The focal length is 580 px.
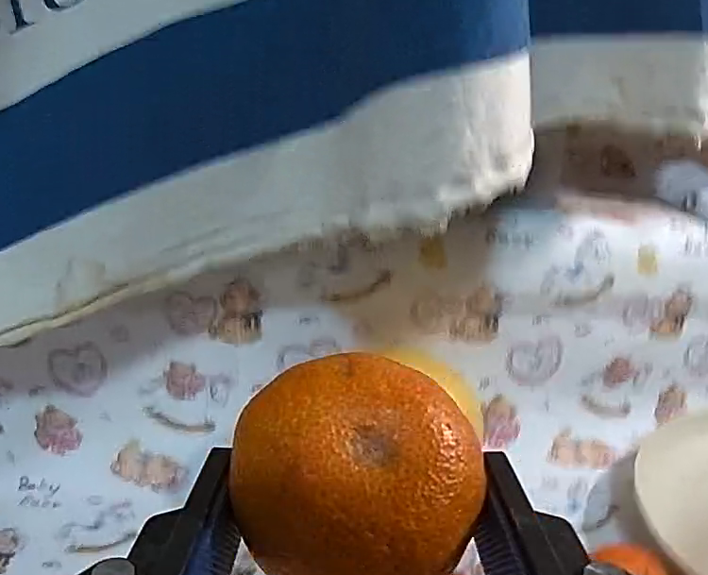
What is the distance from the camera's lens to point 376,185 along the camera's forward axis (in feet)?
0.69

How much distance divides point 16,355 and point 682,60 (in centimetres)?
37.9

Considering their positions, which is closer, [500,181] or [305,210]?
[500,181]

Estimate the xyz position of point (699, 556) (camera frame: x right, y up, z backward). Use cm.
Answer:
(17.7, -13.5, -23.4)

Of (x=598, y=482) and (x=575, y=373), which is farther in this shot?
(x=575, y=373)

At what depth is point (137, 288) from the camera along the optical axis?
0.24m

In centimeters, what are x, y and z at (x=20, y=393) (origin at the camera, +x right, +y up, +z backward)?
(-19.4, -6.0, -29.3)

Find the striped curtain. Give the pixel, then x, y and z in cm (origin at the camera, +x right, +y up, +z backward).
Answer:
(165, 13), at (-8.0, 11.7, -21.8)

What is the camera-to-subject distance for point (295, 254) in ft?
0.98

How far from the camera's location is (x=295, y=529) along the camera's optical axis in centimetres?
9.1

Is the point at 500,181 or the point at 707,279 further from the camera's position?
the point at 707,279

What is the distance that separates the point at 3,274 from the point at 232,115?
0.415 feet

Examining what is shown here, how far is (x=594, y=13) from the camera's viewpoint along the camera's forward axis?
0.790 ft

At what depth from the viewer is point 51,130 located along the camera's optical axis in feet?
0.74

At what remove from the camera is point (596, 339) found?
33.2 cm

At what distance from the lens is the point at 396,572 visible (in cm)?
9.1

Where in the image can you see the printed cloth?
(53, 438)

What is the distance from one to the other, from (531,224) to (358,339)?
0.12 metres

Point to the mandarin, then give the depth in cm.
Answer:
(357, 481), 9.2 cm

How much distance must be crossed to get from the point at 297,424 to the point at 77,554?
234 millimetres
